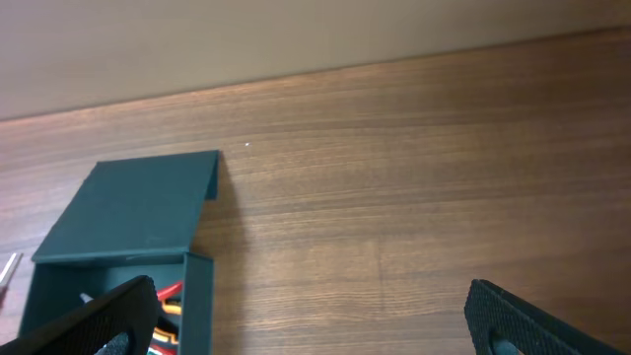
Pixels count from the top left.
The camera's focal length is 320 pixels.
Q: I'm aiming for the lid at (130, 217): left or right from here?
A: left
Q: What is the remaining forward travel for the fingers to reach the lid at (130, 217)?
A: 28.2 cm
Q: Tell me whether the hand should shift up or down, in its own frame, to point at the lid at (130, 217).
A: down
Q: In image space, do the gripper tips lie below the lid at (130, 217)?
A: yes
